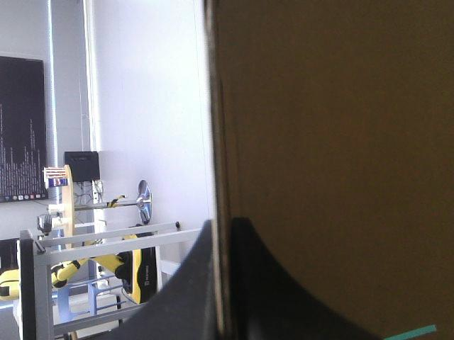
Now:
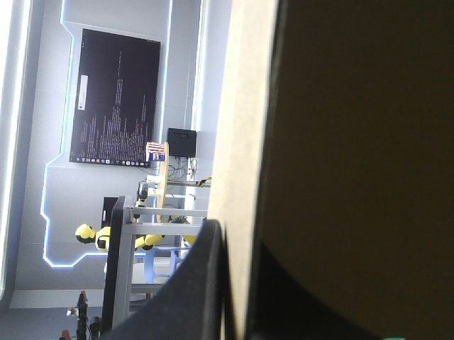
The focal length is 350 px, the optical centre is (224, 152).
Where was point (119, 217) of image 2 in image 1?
[29, 247]
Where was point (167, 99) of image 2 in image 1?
[59, 121]
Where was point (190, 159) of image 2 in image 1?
[94, 182]
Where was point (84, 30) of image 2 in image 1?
out of view
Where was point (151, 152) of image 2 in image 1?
[50, 178]
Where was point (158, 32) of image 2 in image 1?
[39, 50]
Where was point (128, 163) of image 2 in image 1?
[20, 197]
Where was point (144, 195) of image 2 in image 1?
[47, 227]
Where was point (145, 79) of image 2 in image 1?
[30, 102]
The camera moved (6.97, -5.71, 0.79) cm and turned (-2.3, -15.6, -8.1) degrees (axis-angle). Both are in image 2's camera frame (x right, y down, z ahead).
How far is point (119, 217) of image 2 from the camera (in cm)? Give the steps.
In image 1: (29, 247)
Lens distortion: small
With the camera's turn undone = (29, 247) rotated by (2.3, 15.6, 8.1) degrees = (132, 204)
Shift in x = 132 - 119 = 13 px
Pixels from centre = 132 - 224 = -92 px
Depth = (focal length × move right - pixels from centre × move ahead) / shift = (350 × 6.97 - (-92) × 0.79) / 13 = (2439.5 - (-72.68)) / 13 = 2512.18 / 13 = 193.2 cm
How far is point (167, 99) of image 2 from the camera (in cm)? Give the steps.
In image 1: (59, 121)
Lens distortion: small
With the camera's turn undone = (59, 121) rotated by (2.3, 15.6, 8.1) degrees = (170, 95)
Shift in y = 95 - 99 = -4 px, too small to triangulate
Depth by eye ≈ 584.6 cm
